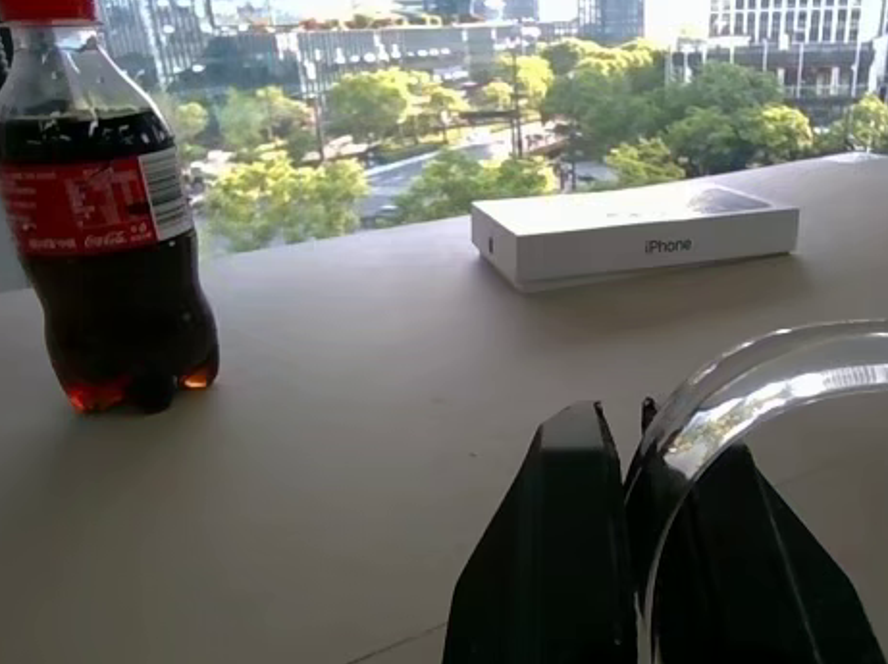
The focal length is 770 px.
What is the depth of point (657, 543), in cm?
7.5
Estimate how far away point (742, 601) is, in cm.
6.4
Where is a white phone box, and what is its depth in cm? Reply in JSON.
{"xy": [630, 229], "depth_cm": 41.7}
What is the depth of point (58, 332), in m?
0.269
